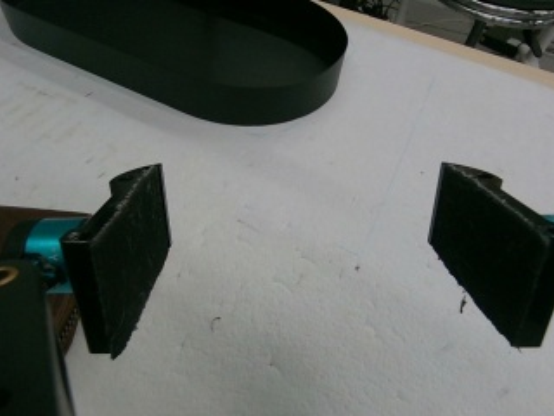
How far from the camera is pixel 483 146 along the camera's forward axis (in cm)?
26.3

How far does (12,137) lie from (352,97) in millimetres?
229

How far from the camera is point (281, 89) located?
9.26 inches

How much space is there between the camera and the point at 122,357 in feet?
0.493

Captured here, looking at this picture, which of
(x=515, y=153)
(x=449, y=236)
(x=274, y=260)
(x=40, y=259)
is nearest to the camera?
(x=40, y=259)

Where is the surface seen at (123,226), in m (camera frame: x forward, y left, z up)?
(0.079, 0.033, -0.004)

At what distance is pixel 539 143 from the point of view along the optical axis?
0.272 m

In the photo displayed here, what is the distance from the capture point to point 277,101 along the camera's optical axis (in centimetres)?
24.1

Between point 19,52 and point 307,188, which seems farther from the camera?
point 19,52

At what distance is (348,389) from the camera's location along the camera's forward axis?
0.152 m

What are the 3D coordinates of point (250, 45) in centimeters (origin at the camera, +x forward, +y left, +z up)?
(31.8, 2.3, 13.7)

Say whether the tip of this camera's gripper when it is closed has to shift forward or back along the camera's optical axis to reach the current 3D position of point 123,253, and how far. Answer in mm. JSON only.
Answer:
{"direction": "back", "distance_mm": 34}

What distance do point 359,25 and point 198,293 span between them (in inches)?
12.42

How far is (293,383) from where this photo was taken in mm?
151

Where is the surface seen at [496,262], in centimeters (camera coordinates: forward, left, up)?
(8.7, -5.0, -1.2)

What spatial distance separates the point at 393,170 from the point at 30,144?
0.726 ft

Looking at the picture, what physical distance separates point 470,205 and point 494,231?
0.011m

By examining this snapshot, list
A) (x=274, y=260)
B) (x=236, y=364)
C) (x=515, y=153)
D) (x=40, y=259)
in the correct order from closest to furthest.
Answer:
(x=40, y=259) < (x=236, y=364) < (x=274, y=260) < (x=515, y=153)

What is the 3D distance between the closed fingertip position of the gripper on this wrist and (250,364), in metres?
0.074

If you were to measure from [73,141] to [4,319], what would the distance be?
0.658 feet

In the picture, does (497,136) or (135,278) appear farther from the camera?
(497,136)

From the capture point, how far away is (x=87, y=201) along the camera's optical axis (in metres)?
0.198

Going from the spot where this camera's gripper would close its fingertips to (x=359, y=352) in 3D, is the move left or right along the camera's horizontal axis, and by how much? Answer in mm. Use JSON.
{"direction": "right", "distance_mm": 29}

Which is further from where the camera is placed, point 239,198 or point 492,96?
point 492,96

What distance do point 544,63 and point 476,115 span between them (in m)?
1.847

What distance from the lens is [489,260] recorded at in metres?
0.089

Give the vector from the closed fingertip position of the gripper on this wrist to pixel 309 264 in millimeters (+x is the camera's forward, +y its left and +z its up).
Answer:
(75, -9, -22)
